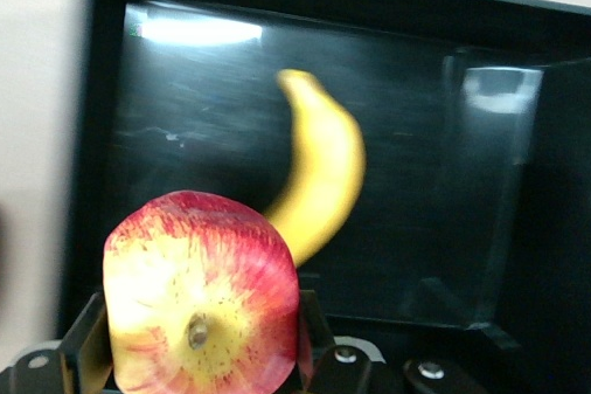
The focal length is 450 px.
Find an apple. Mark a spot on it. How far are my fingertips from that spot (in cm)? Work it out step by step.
Where the fingertips would meet: pixel (206, 312), depth ~ 16.4 cm
Apple: pixel (201, 284), depth ~ 13.6 cm
Ahead = object depth - fingertip depth = 13.6 - 16.4 = -2.8 cm
Right of the fingertips ~ 0.0 cm
Down from the fingertips ~ -1.9 cm
Total distance = sqrt(ahead**2 + right**2 + down**2) = sqrt((-2.8)**2 + 0.0**2 + (-1.9)**2) = 3.4 cm
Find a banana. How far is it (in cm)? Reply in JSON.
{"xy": [313, 206], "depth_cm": 30.1}
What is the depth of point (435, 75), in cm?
33.2
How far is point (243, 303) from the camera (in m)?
0.14
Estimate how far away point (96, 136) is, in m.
0.29
